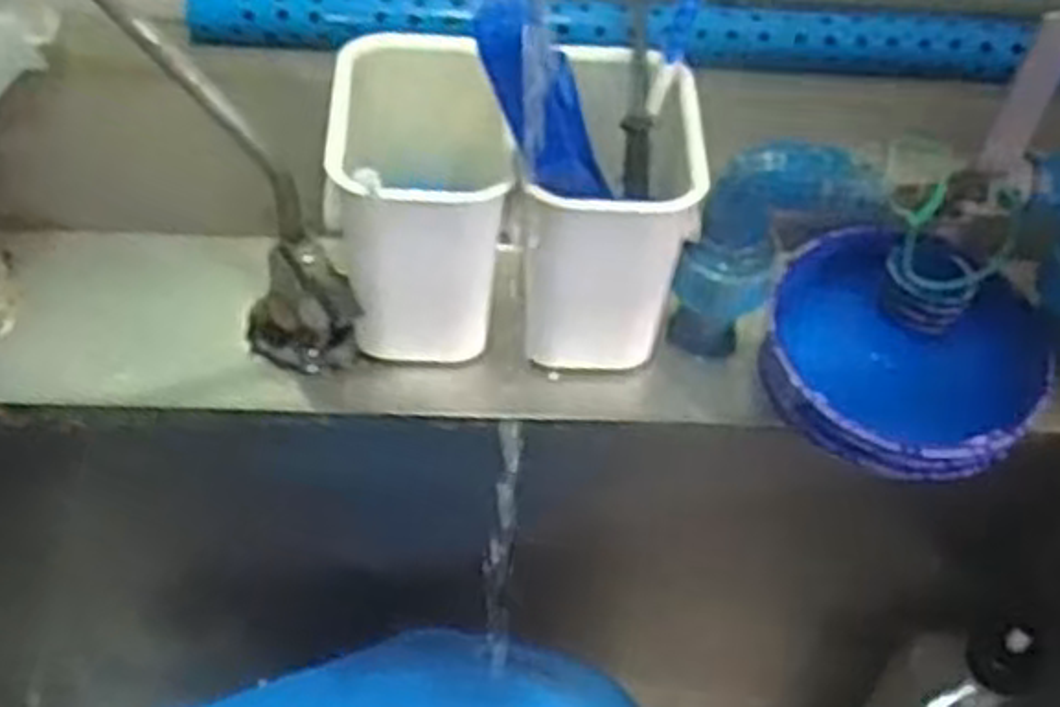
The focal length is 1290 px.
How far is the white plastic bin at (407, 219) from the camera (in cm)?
53.4
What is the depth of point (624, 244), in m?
0.505
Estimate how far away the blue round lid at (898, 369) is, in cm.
56.6
